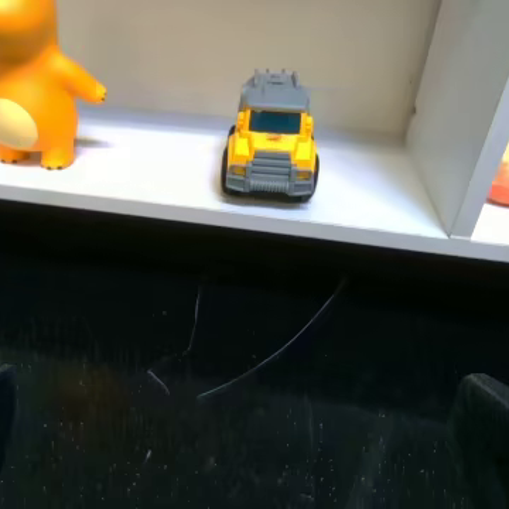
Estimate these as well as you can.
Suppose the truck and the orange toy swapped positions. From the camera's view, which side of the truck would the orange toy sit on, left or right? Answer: Right
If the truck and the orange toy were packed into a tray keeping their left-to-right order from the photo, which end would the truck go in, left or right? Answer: Right
